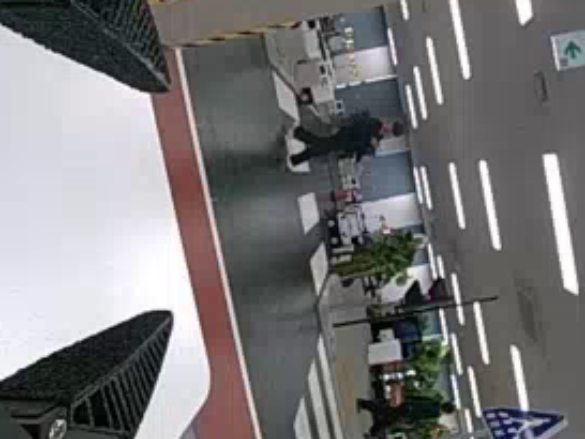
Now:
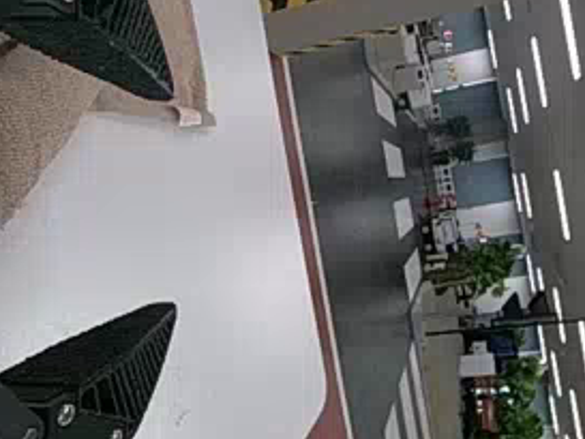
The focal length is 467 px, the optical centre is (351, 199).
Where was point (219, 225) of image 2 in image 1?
[82, 225]
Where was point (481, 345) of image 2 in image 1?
[387, 333]
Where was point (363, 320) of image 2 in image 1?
[268, 315]
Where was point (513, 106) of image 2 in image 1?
[412, 102]
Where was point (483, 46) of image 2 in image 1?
[383, 43]
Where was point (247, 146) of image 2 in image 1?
[114, 145]
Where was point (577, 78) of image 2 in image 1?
[467, 77]
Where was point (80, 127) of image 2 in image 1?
out of view
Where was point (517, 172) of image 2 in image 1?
[418, 166]
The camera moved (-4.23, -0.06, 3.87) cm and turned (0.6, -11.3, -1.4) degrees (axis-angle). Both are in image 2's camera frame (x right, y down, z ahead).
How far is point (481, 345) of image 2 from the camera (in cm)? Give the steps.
Same point in image 1: (387, 333)
Lens distortion: small
Corrected for the turn = (387, 333) rotated by (-0.6, 11.3, 1.4) degrees = (479, 345)
Parallax in x = 479 − 481 = -2 px, too small to triangulate
Estimated depth ≈ 1243.1 cm
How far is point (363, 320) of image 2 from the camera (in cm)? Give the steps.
Same point in image 1: (268, 315)
Lens distortion: small
Corrected for the turn = (268, 315) rotated by (-0.6, 11.3, 1.4) degrees = (358, 317)
Parallax in x = 358 − 363 = -5 px, too small to triangulate
Estimated depth ≈ 414.5 cm
